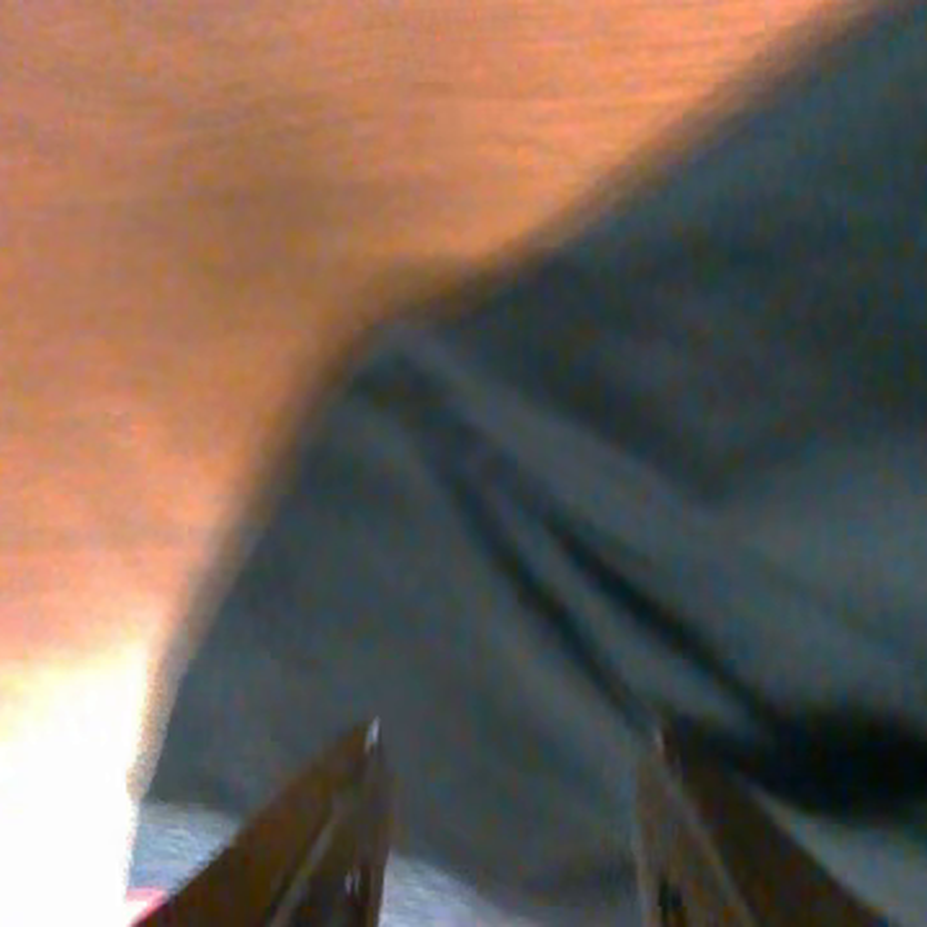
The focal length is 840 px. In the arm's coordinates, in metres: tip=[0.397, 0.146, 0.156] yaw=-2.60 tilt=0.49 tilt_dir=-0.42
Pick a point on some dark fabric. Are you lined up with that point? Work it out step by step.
Dark fabric: at (845, 477)
Where the gripper would land: (673, 559)
Error right in the image ≈ 0.048 m
Error up in the image ≈ 0.026 m
Image right, in the arm's axes = (cos(yaw), sin(yaw)) = (cos(-2.60), sin(-2.60)) = (-0.857, -0.516)
Image up, in the arm's axes = (-sin(yaw), cos(yaw)) = (0.516, -0.857)
Move = error right * image right + error up * image up = 0.048 * (-0.857, -0.516) + 0.026 * (0.516, -0.857) = (-0.028, -0.047) m
New position = tip + move = (0.397, 0.146) + (-0.028, -0.047) = (0.369, 0.099) m
Length of the move = sqrt((-0.028)^2 + (-0.047)^2) = 0.055 m
Lined up (within 0.02 m)? 0.055 >= 0.02, so no
